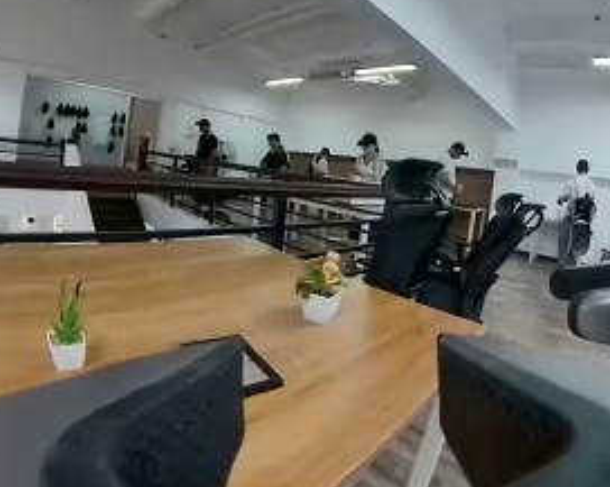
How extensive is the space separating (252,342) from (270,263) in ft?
1.625

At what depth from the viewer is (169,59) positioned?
5.026 meters

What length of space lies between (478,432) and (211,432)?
6.5cm

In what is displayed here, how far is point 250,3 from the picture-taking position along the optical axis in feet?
13.222

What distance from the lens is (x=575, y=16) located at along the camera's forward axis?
277.6cm

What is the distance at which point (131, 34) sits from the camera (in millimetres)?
4727

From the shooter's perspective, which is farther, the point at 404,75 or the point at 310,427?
the point at 404,75

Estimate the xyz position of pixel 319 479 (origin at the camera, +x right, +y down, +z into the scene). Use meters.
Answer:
(0.011, 0.267, 0.356)

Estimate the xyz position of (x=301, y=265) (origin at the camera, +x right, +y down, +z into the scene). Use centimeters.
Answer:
(-1.2, 7.5, 113.7)

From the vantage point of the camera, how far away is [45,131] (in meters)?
4.759

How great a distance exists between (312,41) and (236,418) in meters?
5.795

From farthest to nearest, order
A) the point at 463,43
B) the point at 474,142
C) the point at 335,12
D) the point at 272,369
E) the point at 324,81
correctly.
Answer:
1. the point at 324,81
2. the point at 474,142
3. the point at 335,12
4. the point at 463,43
5. the point at 272,369

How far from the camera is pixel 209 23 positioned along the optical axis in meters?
4.759

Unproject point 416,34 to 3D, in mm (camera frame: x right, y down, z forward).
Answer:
(798, -1508, 2073)

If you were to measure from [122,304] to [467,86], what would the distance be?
3487 millimetres

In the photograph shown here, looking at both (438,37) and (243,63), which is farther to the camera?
(243,63)

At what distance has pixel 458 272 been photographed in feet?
6.914

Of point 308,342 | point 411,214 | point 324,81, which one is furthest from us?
point 324,81

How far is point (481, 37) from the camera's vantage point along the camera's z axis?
2.966 meters

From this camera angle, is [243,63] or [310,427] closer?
[310,427]

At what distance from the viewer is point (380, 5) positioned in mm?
1733

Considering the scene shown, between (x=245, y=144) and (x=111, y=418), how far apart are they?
5.609 metres

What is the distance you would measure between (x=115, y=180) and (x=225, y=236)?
49.9 centimetres
